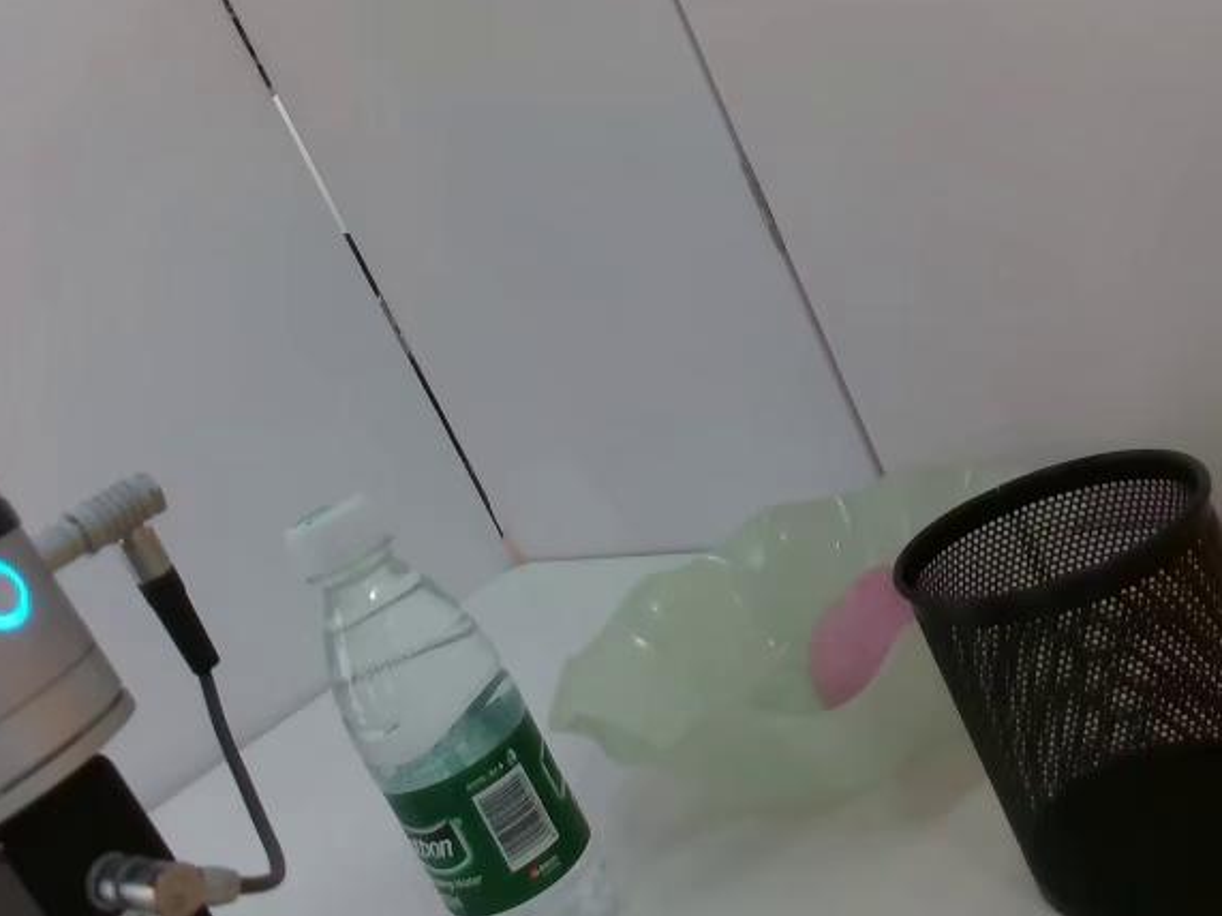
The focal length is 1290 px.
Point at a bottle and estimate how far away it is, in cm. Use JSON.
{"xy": [454, 750], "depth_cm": 43.8}
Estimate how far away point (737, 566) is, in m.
0.606
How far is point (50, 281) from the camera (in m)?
0.841
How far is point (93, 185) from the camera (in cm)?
85.6
